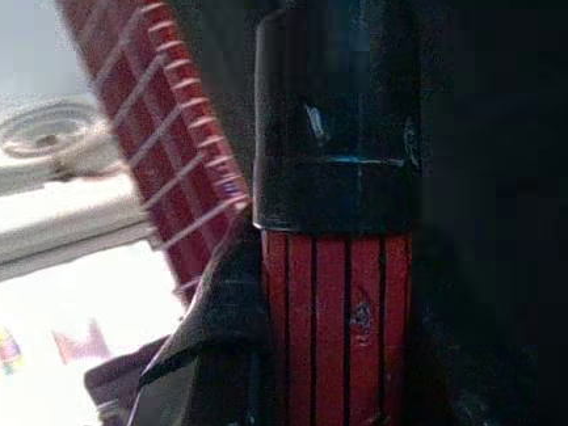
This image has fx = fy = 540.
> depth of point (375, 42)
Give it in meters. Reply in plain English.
Maybe 0.064 m.
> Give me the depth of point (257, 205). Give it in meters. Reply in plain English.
Somewhere near 0.071 m.
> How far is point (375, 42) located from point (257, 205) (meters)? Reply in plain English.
That's roughly 0.025 m.
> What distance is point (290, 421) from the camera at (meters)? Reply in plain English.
I'd estimate 0.070 m.
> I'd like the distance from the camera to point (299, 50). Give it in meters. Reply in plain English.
Its depth is about 0.067 m.
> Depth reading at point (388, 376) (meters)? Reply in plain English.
Close to 0.067 m.
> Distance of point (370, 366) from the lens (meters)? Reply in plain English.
I'd say 0.066 m.
